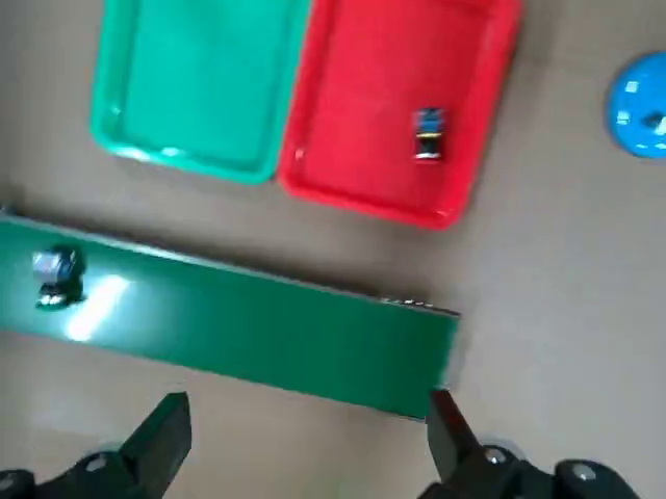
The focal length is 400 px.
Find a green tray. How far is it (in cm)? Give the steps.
Pixel: (195, 75)
Opposite edges: (97, 65), (289, 93)
Apparent size = √((289 - 97)² + (93 - 65)²) = 194 px
True size ≈ 26.1 cm
Depth = focal length · true size / apparent size = 400 · 26.1 / 194 = 53.8 cm
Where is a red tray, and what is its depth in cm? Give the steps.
Pixel: (382, 59)
Opposite edges: (298, 75), (491, 118)
Apparent size = √((491 - 298)² + (118 - 75)²) = 198 px
True size ≈ 26.4 cm
Depth = focal length · true size / apparent size = 400 · 26.4 / 198 = 53.3 cm
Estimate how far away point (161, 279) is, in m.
0.536
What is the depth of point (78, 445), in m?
0.656
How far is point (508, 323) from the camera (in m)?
0.612
